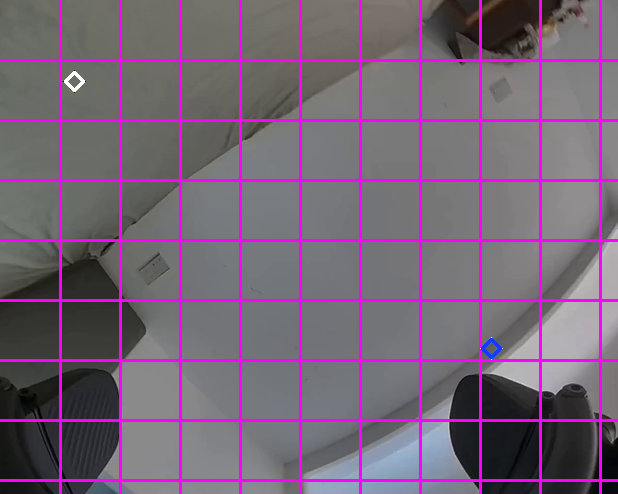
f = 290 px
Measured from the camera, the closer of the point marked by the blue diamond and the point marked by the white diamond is the point marked by the white diamond.
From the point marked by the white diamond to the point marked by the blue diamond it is 223.6 centimeters.
